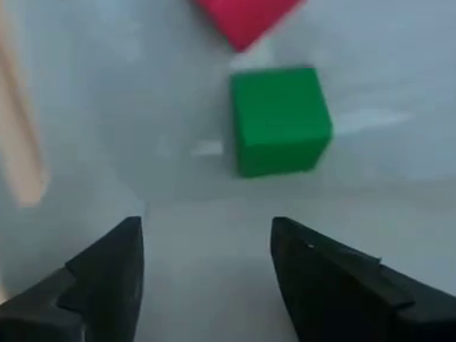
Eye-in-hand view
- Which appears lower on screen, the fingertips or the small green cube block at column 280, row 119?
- The fingertips.
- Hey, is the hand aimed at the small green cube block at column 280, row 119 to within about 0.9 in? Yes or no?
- No.
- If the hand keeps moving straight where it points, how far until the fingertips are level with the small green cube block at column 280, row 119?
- 37 mm.
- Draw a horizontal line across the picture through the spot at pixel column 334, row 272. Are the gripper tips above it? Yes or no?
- Yes.
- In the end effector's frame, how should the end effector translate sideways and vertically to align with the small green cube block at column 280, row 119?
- 26 mm to the right, 25 mm up.
